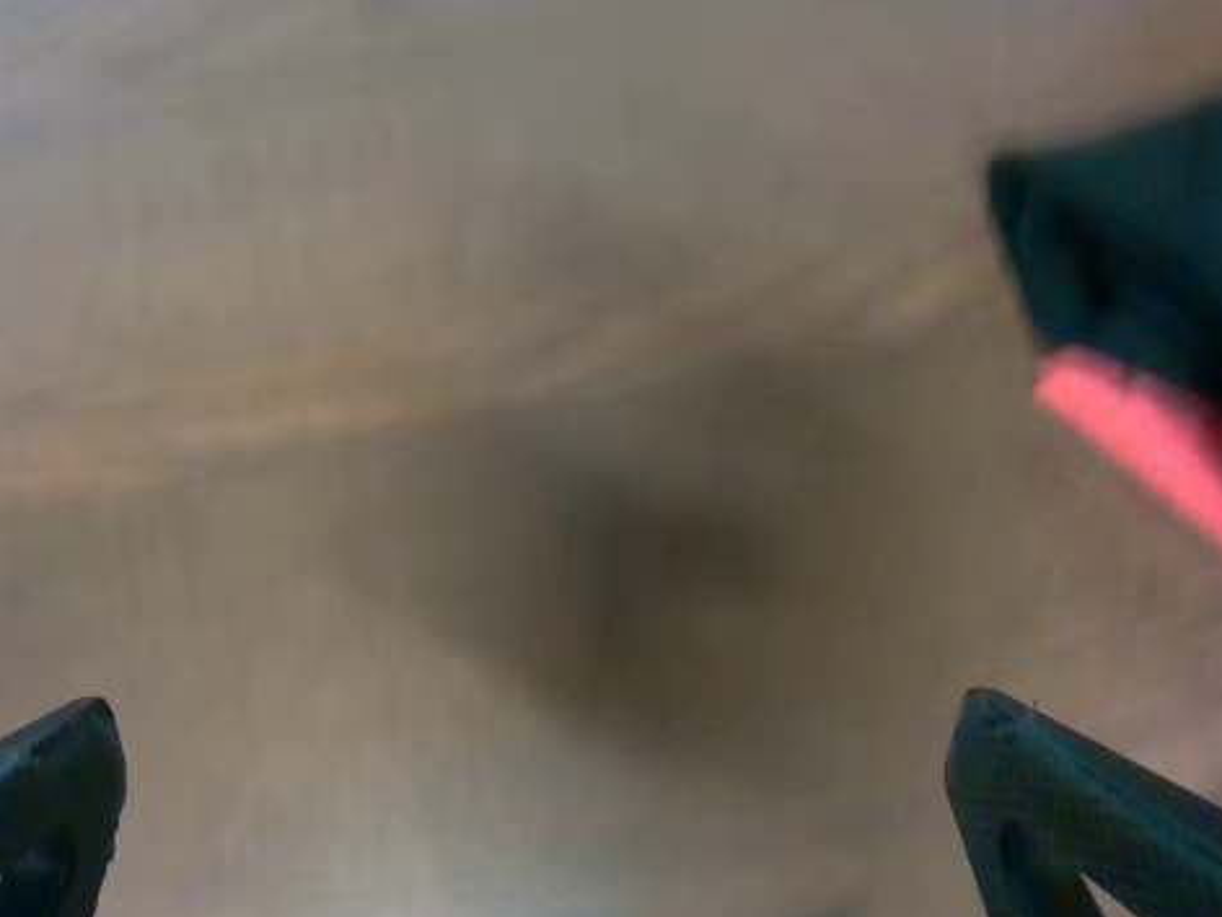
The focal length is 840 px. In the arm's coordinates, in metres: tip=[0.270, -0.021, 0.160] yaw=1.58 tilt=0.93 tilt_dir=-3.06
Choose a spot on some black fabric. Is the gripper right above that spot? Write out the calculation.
Black fabric: pixel (1184, 226)
Spot straight below the gripper: (587, 857)
Error right in the image ~ 0.195 m
Error up in the image ~ 0.177 m
Image right, in the arm's axes = (cos(yaw), sin(yaw)) = (cos(1.58), sin(1.58)) = (-0.009, 1.000)
Image up, in the arm's axes = (-sin(yaw), cos(yaw)) = (-1.000, -0.009)
Move = error right * image right + error up * image up = 0.195 * (-0.009, 1.000) + 0.177 * (-1.000, -0.009) = (-0.179, 0.193) m
Target = tip + move = (0.270, -0.021) + (-0.179, 0.193) = (0.091, 0.172) m
Distance to move = sqrt((-0.179)**2 + 0.193**2) = 0.263 m
Lined up (within 0.02 m)? 0.263 >= 0.02, so no
